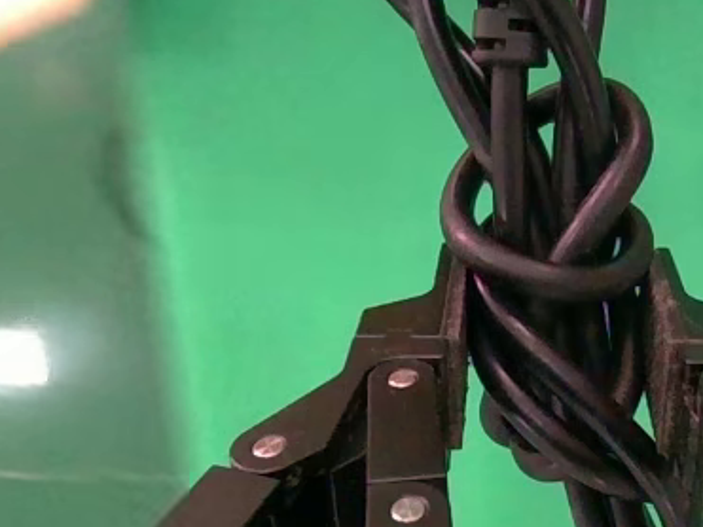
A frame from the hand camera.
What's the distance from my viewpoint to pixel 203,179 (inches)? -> around 16.2in
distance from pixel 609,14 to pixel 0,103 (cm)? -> around 30.2cm
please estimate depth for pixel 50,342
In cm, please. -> around 46.6cm
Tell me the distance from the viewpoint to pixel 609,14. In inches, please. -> around 12.7in
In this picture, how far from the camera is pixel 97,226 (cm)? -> around 44.0cm
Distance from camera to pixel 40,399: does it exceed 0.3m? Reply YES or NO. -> YES
